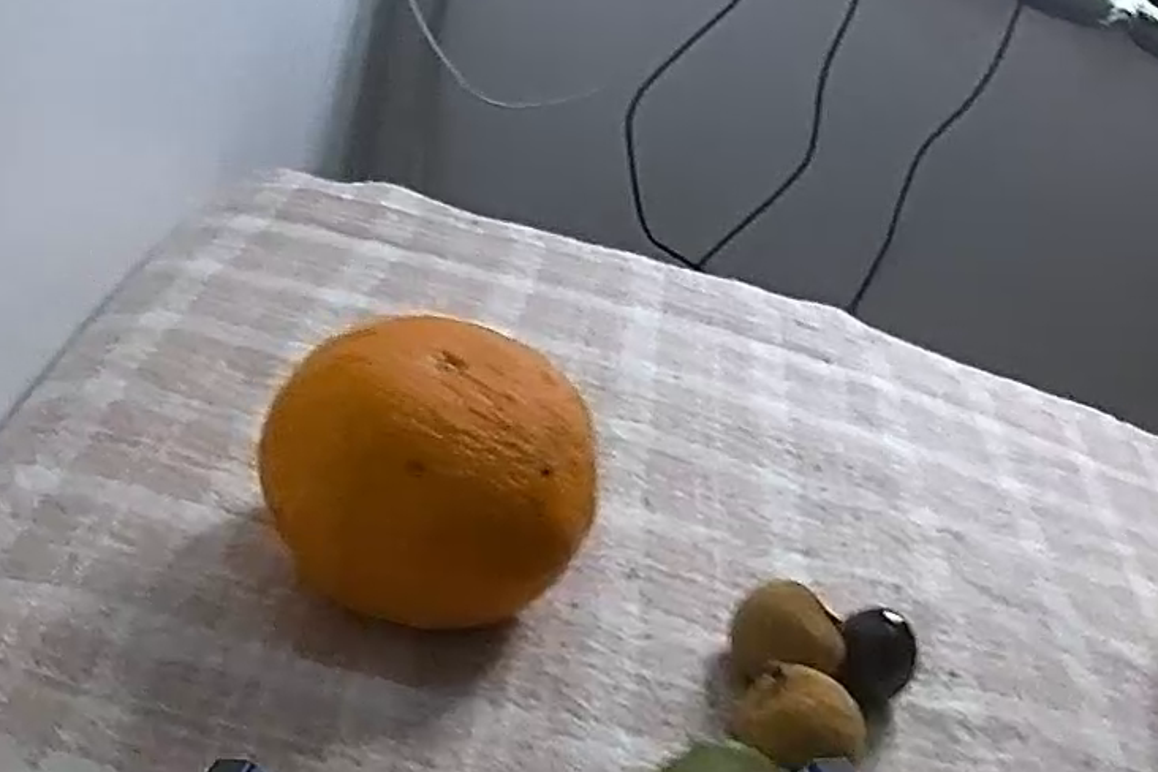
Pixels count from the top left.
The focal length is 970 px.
How wide must the gripper open to fit around the large orange at (423, 453)? Tell me briefly. 7.0cm or so.
Depth of the dark fruit at (880, 654) from the viewer? Tell me briefly. Maybe 22.2cm.
How much distance separates the camera from the large orange at (423, 453)? Answer in a sentence. The depth is 18.5cm.
